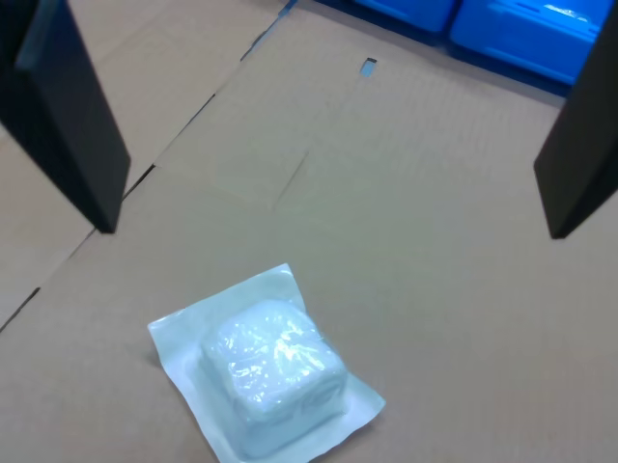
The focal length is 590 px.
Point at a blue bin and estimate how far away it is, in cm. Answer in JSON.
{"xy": [546, 38], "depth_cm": 46.0}
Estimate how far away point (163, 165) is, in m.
0.34
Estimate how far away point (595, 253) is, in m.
0.37
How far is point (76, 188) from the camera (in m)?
0.10
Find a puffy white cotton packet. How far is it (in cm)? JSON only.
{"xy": [271, 394], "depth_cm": 22.4}
